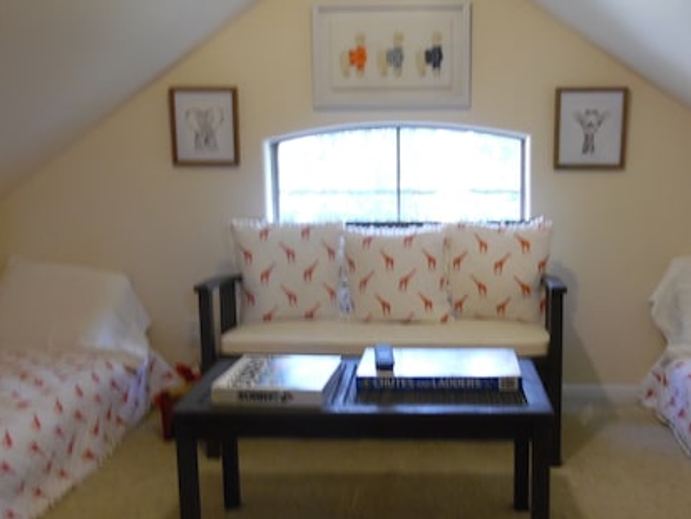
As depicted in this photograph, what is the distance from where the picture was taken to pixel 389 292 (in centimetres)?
269

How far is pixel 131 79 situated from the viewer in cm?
294

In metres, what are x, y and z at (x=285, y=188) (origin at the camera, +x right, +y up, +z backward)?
(-0.29, 0.35, -3.30)

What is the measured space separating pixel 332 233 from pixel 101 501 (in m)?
1.33

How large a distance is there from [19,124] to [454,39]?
1818 mm

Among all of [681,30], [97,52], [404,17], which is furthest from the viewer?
[404,17]

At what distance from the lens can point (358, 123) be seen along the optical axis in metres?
3.08

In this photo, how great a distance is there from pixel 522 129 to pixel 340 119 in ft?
2.74

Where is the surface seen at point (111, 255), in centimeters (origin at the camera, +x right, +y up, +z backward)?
(-111, 2, -326)

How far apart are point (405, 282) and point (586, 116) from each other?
3.68 feet

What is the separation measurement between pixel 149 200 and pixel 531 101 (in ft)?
6.00

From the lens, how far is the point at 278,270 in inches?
111

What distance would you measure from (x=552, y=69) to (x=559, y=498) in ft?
5.99

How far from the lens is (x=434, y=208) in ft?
10.6

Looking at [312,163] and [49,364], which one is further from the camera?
[312,163]

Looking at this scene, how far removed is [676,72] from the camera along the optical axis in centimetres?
249

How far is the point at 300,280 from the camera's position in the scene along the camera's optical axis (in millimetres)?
2803

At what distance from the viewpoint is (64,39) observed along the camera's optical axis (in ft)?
7.47

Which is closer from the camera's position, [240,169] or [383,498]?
[383,498]

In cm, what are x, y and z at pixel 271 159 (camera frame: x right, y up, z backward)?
(-35, 48, -323)

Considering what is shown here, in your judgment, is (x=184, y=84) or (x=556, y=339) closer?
(x=556, y=339)

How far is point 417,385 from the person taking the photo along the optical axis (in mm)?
1862

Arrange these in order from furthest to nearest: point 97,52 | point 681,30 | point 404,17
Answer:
point 404,17
point 97,52
point 681,30
